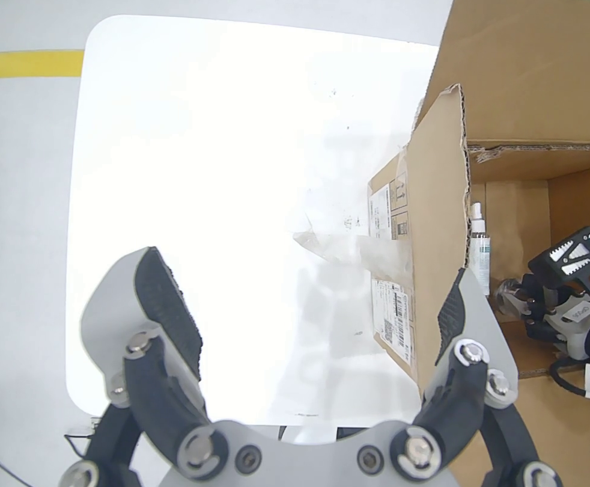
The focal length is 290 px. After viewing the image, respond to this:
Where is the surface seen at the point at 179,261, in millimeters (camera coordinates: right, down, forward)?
(-166, 27, 423)

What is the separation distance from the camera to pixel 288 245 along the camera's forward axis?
1.391 ft

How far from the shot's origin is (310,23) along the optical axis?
103.9 cm

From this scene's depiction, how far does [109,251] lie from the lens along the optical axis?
0.42 metres

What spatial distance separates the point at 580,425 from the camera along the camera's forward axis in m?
0.24

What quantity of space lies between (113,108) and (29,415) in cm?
123.3

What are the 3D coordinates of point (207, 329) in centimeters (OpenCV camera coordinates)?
(-12.8, 12.6, 42.1)

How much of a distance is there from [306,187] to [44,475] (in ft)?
4.83

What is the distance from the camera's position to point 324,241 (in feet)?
1.39

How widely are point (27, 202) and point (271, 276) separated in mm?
1136

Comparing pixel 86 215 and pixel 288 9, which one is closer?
pixel 86 215

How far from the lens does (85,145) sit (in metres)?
0.42

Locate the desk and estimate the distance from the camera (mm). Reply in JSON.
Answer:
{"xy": [209, 177], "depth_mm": 425}

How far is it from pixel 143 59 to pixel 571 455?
70.3 cm

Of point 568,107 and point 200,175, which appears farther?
point 200,175

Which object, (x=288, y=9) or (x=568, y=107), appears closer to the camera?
(x=568, y=107)

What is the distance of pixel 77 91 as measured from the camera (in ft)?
3.46

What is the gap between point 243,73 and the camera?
0.43m
